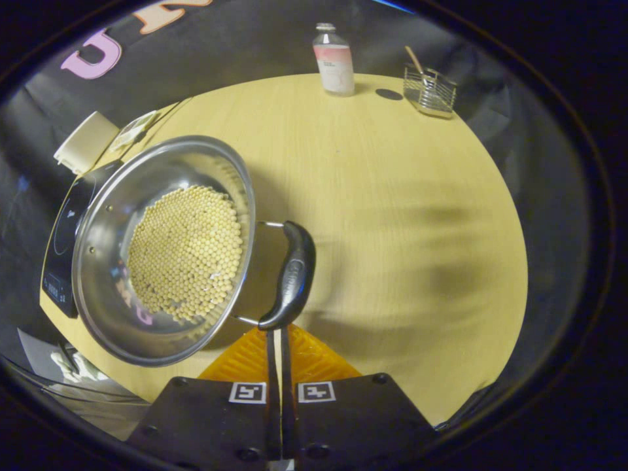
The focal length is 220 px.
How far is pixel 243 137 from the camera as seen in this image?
292 mm

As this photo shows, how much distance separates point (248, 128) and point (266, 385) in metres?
0.375

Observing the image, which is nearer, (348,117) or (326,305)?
(326,305)

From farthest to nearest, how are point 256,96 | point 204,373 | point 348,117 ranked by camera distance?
point 256,96, point 348,117, point 204,373

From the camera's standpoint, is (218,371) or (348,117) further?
(348,117)

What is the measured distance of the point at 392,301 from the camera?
0.181 m

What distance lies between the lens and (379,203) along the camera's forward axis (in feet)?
0.730

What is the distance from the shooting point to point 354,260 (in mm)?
200

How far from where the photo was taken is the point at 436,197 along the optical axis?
0.220m

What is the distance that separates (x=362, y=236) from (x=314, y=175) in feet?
0.331

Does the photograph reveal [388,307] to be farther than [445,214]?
No

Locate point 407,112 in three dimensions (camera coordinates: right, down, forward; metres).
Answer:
(0.182, -0.244, 0.288)

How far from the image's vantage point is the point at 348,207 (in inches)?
8.81

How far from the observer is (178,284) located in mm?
197

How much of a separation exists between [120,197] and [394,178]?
0.374 meters

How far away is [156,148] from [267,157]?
0.152 meters

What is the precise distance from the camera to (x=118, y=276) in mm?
194

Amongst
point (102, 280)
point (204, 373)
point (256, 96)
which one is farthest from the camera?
point (256, 96)

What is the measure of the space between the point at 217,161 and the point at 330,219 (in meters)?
0.140

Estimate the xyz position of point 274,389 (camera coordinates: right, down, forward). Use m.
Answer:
(-0.012, 0.073, 0.064)

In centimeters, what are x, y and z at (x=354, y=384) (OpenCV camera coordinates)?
(2.0, 6.6, 6.3)

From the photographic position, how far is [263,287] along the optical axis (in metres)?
0.197

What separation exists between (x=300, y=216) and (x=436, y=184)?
0.178 m
